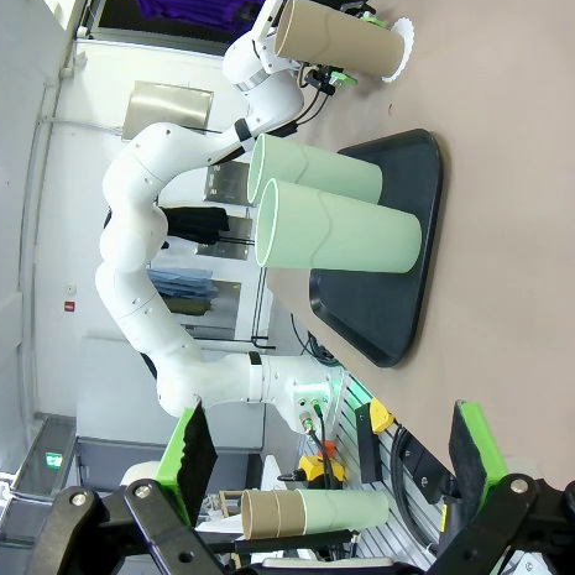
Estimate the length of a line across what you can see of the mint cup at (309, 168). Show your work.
Real size ≈ 16.6 cm
Endpoints: (249, 168), (380, 168)
Size in pixels = 380 − 249 = 131 px
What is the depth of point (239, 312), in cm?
439.5
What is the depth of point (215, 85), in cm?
397.7
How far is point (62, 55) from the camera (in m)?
3.54
